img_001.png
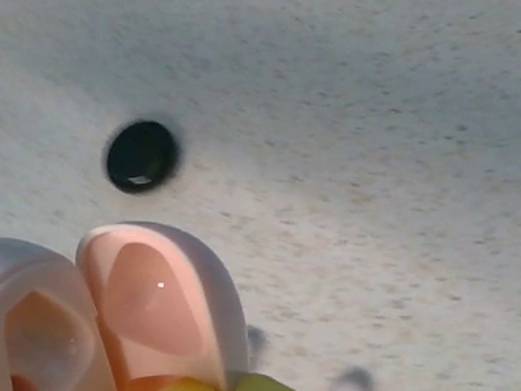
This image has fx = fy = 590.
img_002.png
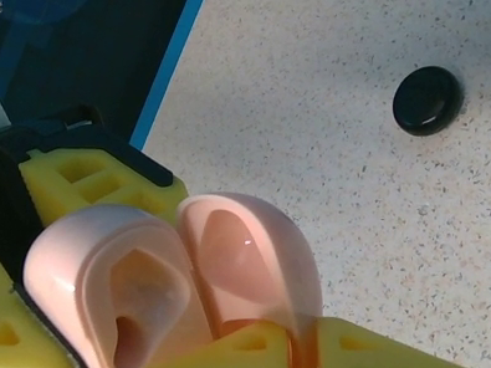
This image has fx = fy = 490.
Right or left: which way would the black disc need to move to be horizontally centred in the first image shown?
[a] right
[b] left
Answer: a
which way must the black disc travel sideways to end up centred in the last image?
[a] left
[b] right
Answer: a
